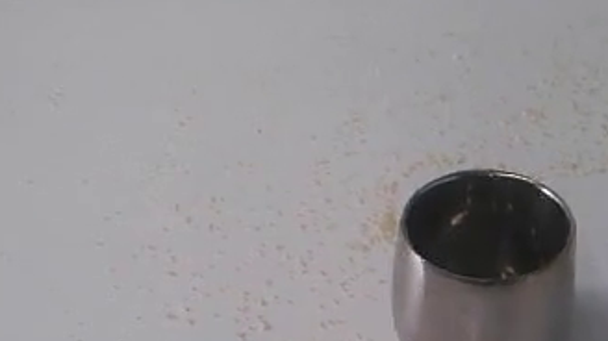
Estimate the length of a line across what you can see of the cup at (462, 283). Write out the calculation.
True span ≈ 6.9 cm
Opposite edges: (393, 283), (573, 283)
Span in pixels = 573 − 393 = 180 px
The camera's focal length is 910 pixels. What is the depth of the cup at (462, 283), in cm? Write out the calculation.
Distance = focal length × true span ÷ span in pixels = 910 × 6.9 ÷ 180 = 34.9 cm
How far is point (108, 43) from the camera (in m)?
0.635
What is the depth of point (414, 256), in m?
0.348
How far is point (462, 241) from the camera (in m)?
0.393
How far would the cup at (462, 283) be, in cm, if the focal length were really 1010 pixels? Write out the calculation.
Distance = focal length × true span ÷ span in pixels = 1010 × 6.9 ÷ 180 = 38.7 cm
